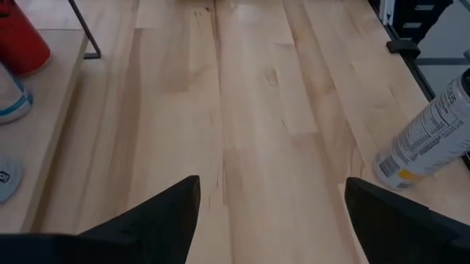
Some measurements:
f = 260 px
how about the red can, up or down from the gripper's centerline in the gripper cam?
Answer:
up
Estimate how far the shelf board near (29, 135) sits to the left or right of the gripper tips. In inches, please.
Answer:
left 10.1 inches
Does the end effector need a leftward or rightward shift to align with the red can?
Answer:
left
